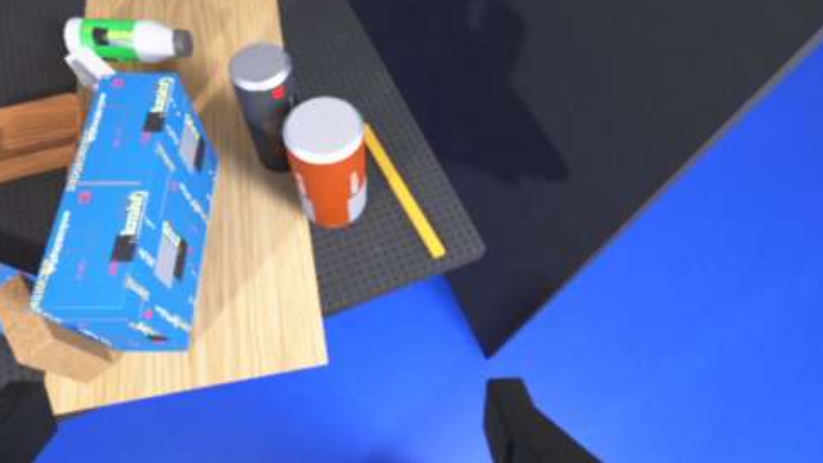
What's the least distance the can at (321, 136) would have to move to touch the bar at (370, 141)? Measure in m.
0.027

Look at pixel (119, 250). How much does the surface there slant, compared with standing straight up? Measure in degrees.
90

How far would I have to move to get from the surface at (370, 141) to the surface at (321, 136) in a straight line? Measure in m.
0.148

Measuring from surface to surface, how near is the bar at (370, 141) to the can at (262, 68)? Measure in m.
0.058

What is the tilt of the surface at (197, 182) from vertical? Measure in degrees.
0

